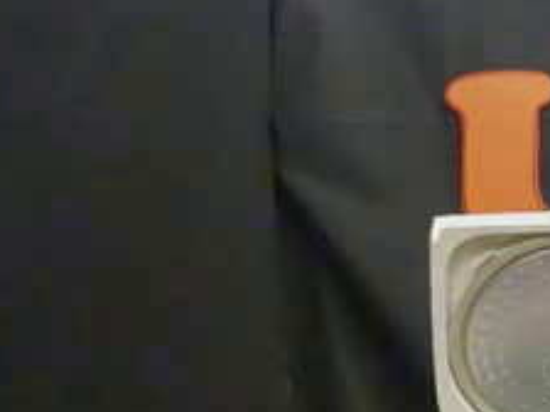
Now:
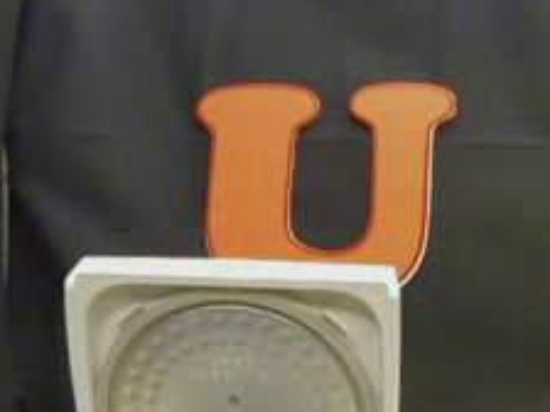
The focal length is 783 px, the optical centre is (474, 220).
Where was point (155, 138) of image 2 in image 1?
[408, 122]
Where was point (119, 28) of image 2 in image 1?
[363, 25]
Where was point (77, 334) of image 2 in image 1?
[439, 281]
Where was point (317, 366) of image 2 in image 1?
out of view
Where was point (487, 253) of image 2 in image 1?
out of view
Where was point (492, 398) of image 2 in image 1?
out of view
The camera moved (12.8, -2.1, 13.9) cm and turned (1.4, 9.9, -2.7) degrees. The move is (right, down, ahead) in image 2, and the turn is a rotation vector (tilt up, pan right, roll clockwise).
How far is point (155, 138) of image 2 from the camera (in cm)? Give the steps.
Same point in image 1: (408, 122)
Lens distortion: too large to triangulate
Depth by eye: about 89.6 cm
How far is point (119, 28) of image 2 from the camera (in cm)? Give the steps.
Same point in image 1: (363, 25)
Lens distortion: too large to triangulate
Depth by eye: about 90.6 cm
